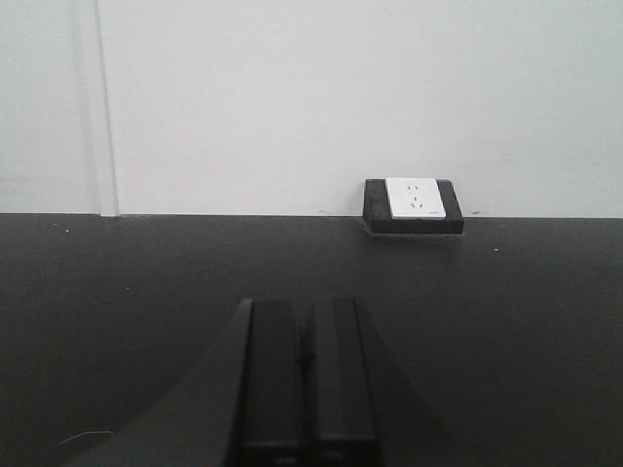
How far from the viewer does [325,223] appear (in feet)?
2.63

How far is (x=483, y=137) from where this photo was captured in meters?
0.81

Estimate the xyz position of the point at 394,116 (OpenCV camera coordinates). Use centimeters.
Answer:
(15.5, -16.1, 79.5)

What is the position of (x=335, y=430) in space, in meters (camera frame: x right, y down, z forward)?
(0.005, 0.034, 0.076)

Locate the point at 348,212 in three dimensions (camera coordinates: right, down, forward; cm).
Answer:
(8.3, -0.2, 84.2)

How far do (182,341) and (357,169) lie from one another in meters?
0.46

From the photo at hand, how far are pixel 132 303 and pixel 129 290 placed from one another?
3.5 centimetres

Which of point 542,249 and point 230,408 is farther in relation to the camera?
point 542,249

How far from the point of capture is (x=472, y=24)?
75.7 cm

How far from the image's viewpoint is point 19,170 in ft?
2.60

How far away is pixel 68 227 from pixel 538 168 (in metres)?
0.78

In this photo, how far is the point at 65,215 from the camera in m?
0.81

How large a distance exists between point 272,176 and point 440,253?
0.998 ft

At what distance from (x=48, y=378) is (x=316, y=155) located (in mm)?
526

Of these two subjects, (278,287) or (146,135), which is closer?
(278,287)

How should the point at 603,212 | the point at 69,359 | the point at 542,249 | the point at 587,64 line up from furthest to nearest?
1. the point at 603,212
2. the point at 587,64
3. the point at 542,249
4. the point at 69,359

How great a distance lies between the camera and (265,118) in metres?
0.79

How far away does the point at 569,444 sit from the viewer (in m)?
0.35

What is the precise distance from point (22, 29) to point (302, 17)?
423mm

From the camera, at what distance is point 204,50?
0.75 m

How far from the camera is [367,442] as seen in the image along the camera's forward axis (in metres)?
0.07

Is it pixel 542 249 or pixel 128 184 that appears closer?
pixel 542 249

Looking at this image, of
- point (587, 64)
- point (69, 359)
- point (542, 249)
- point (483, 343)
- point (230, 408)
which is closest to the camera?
point (230, 408)
